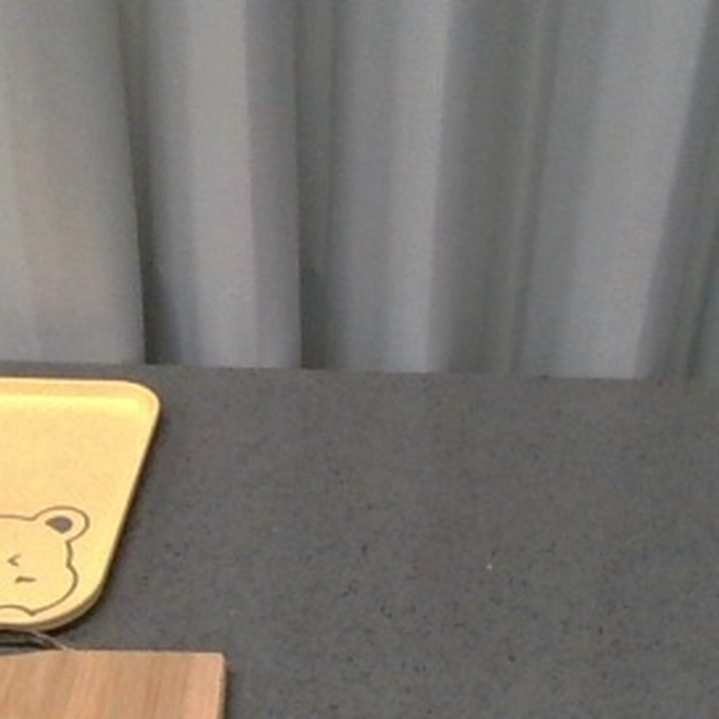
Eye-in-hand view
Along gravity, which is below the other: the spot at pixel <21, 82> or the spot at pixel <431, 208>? The spot at pixel <431, 208>
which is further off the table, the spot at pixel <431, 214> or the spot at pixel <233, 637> The spot at pixel <431, 214>
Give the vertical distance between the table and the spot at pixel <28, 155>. 155 millimeters
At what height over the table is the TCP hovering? 277 millimeters
